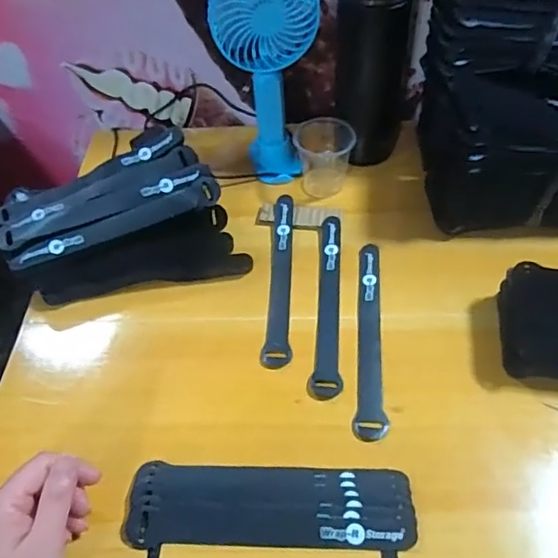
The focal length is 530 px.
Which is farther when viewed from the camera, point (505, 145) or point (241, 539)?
point (505, 145)

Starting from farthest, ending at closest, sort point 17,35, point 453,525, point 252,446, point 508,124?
point 17,35
point 508,124
point 252,446
point 453,525

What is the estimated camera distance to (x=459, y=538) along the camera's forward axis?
1.178 feet

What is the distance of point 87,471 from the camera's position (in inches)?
14.34

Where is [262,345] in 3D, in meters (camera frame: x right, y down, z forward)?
(-0.015, 0.059, 0.469)

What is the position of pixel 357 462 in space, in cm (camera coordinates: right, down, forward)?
(5.9, 13.9, 39.8)

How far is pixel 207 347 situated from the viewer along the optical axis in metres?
0.47

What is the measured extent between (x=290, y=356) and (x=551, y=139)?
306 mm

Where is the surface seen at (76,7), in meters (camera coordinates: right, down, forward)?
(-0.244, -0.328, 0.640)

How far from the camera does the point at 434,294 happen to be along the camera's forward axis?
498mm

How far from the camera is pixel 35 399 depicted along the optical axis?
442 mm

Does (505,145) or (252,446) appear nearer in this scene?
(252,446)

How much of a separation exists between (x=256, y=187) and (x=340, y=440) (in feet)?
1.06

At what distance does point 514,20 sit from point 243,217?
329 millimetres

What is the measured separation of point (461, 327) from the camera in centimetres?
47.2

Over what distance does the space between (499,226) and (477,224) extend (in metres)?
0.03

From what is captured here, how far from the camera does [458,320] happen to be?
47.8 cm

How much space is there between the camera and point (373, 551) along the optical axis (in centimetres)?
35.8

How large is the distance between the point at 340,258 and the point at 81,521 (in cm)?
31.9

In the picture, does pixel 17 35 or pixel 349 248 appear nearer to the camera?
pixel 349 248

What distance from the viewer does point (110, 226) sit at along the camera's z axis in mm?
501

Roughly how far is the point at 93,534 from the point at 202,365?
0.502 feet

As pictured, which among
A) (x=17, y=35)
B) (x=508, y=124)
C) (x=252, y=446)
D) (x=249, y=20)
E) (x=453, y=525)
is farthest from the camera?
(x=17, y=35)
